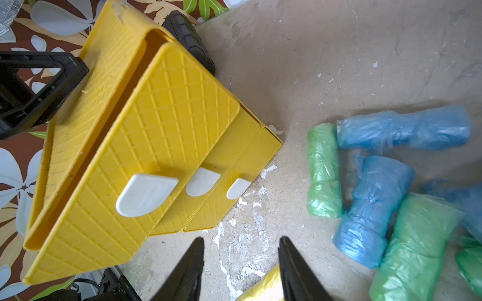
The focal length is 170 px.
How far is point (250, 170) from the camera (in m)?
0.254
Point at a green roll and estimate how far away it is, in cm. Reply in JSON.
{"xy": [325, 201], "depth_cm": 19.2}
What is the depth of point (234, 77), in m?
0.386
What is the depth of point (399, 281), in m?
0.148
